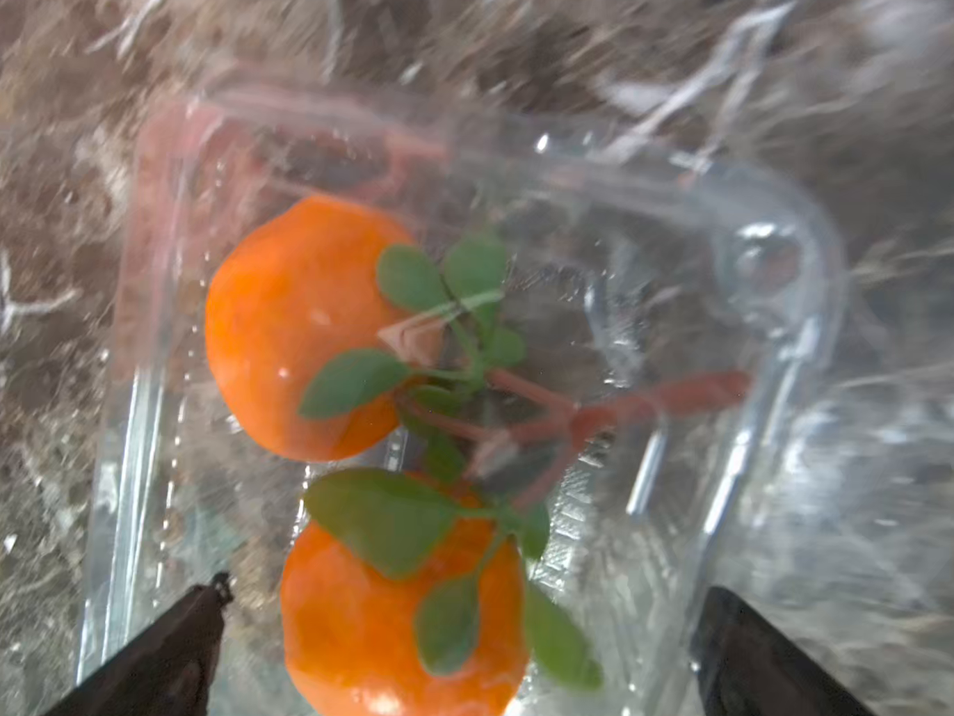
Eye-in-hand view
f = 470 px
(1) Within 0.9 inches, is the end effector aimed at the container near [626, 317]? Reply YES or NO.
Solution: NO
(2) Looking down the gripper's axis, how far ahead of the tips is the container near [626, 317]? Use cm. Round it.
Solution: 7 centimetres
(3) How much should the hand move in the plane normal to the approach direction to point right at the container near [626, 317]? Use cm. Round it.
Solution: 5 centimetres to the right, 3 centimetres up
